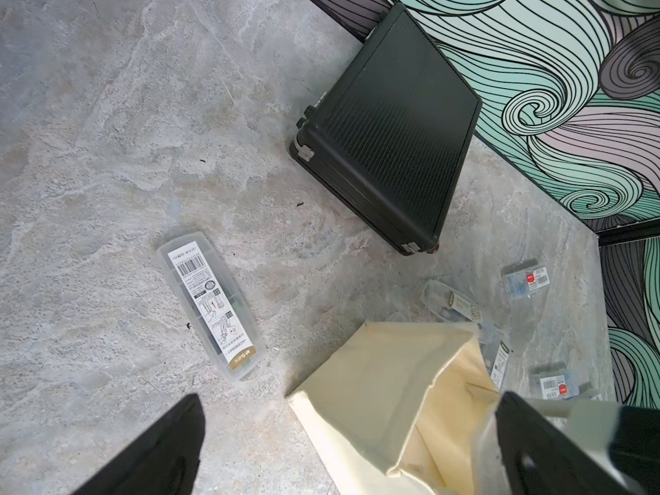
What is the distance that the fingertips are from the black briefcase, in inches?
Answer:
~12.4 inches
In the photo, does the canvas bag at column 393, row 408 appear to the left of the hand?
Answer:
no
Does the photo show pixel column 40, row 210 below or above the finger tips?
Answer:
above
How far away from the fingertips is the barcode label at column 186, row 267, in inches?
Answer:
~9.0 inches
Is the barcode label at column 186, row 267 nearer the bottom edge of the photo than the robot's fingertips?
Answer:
no
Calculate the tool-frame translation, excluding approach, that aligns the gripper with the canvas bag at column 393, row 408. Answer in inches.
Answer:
1.2 inches right; 4.5 inches down
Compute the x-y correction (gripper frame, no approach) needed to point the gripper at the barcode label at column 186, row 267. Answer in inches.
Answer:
5.7 inches left; 2.4 inches down
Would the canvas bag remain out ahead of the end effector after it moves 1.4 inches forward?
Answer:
yes
